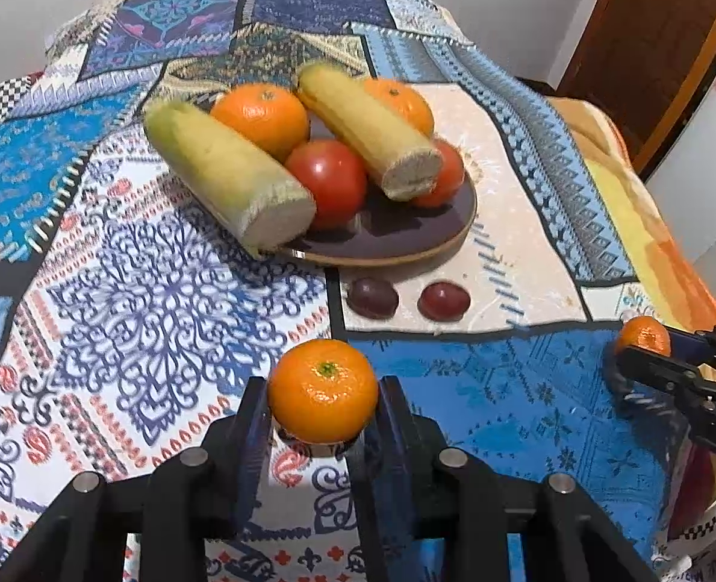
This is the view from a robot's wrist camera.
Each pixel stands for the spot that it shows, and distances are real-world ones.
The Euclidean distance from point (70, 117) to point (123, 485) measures 41.2 centimetres.
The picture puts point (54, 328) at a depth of 13.2 centimetres.
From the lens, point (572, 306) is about 21.4 centimetres away.
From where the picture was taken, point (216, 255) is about 17.7 centimetres away.
